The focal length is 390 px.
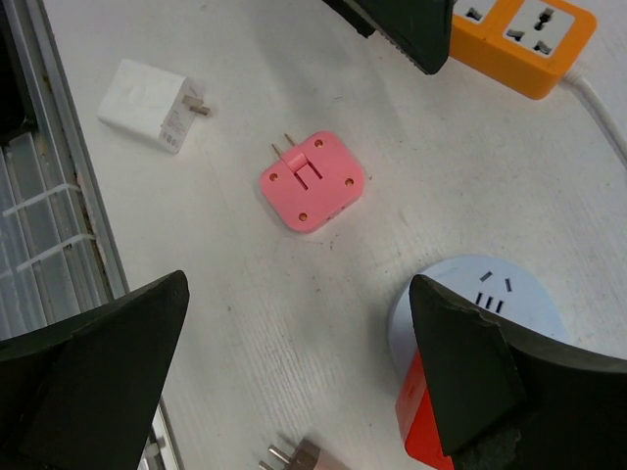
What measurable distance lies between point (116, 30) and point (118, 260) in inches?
7.89

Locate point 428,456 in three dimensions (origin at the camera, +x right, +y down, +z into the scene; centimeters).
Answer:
(5.0, 9.5, 16.7)

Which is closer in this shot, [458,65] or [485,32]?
[485,32]

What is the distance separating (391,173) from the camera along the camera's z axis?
10.92 inches

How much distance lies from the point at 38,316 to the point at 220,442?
176 millimetres

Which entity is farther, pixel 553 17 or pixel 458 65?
pixel 458 65

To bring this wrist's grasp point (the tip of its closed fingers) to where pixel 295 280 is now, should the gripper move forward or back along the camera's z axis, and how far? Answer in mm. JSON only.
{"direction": "forward", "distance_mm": 127}

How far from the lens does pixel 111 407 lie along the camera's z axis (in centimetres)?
9.5

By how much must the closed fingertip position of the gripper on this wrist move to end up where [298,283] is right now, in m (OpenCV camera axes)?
(-0.005, 0.014, 0.126)

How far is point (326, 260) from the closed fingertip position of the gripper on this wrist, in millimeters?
126

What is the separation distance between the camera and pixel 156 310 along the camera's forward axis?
12.1cm

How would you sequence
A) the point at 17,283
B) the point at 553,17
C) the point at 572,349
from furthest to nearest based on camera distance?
the point at 17,283, the point at 553,17, the point at 572,349

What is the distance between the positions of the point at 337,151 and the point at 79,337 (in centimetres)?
21.4

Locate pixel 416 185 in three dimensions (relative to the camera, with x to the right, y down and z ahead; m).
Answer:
(0.073, -0.039, 0.274)

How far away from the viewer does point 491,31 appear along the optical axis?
250 mm

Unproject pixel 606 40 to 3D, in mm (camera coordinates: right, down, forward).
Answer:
(208, -142, 269)

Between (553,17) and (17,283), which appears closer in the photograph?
(553,17)

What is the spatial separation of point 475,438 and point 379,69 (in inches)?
10.54

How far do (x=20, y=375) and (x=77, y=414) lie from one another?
21mm

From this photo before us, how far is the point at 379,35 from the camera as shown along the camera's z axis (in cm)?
29.4

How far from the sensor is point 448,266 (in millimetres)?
235

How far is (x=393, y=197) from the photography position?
27.5 cm

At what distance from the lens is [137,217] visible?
30.0 cm

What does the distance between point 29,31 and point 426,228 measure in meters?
0.384

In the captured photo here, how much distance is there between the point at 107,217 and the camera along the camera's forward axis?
0.999 ft

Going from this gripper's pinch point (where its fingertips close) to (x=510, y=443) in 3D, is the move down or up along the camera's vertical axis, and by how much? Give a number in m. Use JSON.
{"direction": "down", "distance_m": 0.023}

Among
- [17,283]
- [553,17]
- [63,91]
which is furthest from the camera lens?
[63,91]
